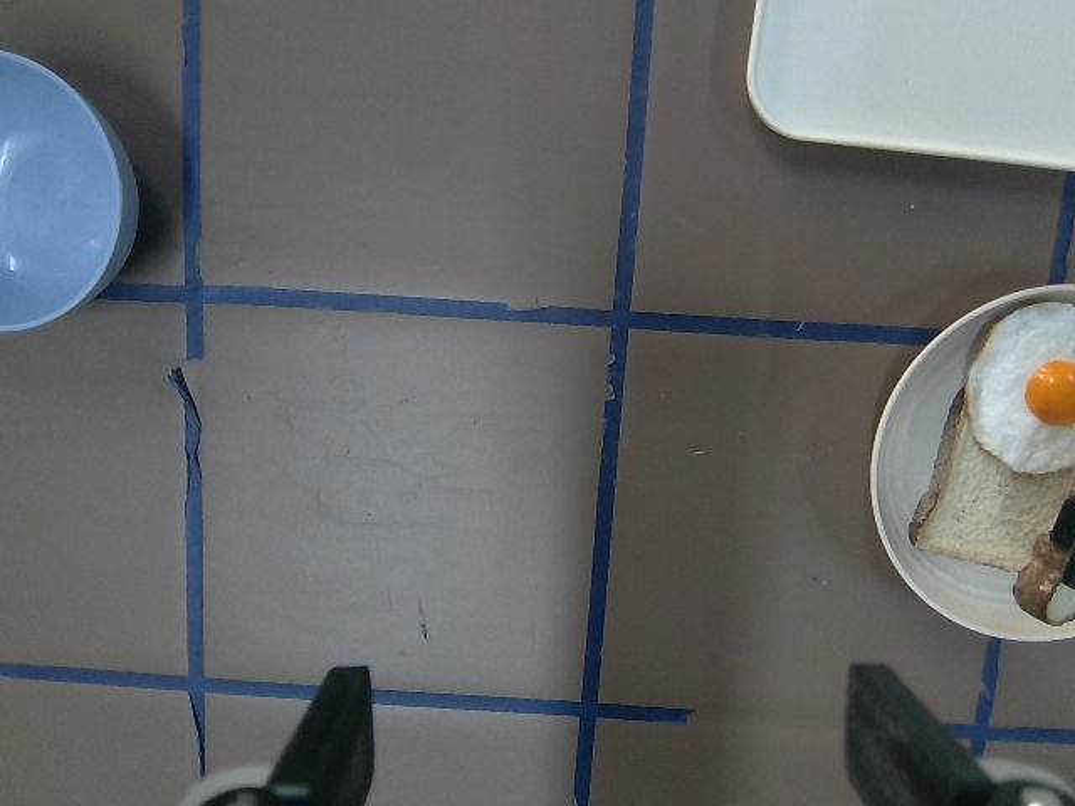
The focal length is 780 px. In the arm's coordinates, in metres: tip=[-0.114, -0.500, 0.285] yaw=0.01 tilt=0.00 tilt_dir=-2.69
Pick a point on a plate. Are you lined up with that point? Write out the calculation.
Plate: at (964, 591)
Spot straight below the gripper: (569, 448)
Offset right in the picture ≈ 0.224 m
Offset up in the picture ≈ -0.085 m
Picture right, in the arm's axes = (cos(yaw), sin(yaw)) = (cos(0.01), sin(0.01)) = (1.000, 0.010)
Picture up, in the arm's axes = (-sin(yaw), cos(yaw)) = (-0.010, 1.000)
Move = offset right · picture right + offset up · picture up = 0.224 · (1.000, 0.010) + (-0.085) · (-0.010, 1.000) = (0.225, -0.083) m
New position = tip + move = (-0.114, -0.500) + (0.225, -0.083) = (0.111, -0.583) m
Distance to move = √(0.225² + (-0.083)²) = 0.240 m
Lined up (within 0.02 m)? 0.240 ≥ 0.02, so no
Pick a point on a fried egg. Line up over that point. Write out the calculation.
Fried egg: at (1020, 378)
Spot straight below the gripper: (569, 448)
Offset right in the picture ≈ 0.237 m
Offset up in the picture ≈ 0.038 m
Picture right, in the arm's axes = (cos(yaw), sin(yaw)) = (cos(0.01), sin(0.01)) = (1.000, 0.010)
Picture up, in the arm's axes = (-sin(yaw), cos(yaw)) = (-0.010, 1.000)
Move = offset right · picture right + offset up · picture up = 0.237 · (1.000, 0.010) + 0.038 · (-0.010, 1.000) = (0.237, 0.040) m
New position = tip + move = (-0.114, -0.500) + (0.237, 0.040) = (0.123, -0.460) m
Distance to move = √(0.237² + 0.040²) = 0.240 m
Lined up before the move (within 0.02 m)? 0.240 ≥ 0.02, so no
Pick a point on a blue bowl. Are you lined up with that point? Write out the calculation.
Blue bowl: at (69, 192)
Spot straight below the gripper: (569, 448)
Offset right in the picture ≈ -0.268 m
Offset up in the picture ≈ 0.149 m
Picture right, in the arm's axes = (cos(yaw), sin(yaw)) = (cos(0.01), sin(0.01)) = (1.000, 0.010)
Picture up, in the arm's axes = (-sin(yaw), cos(yaw)) = (-0.010, 1.000)
Move = offset right · picture right + offset up · picture up = -0.268 · (1.000, 0.010) + 0.149 · (-0.010, 1.000) = (-0.269, 0.146) m
New position = tip + move = (-0.114, -0.500) + (-0.269, 0.146) = (-0.383, -0.354) m
Distance to move = √((-0.269)² + 0.146²) = 0.306 m
Lined up (within 0.02 m)? 0.306 ≥ 0.02, so no
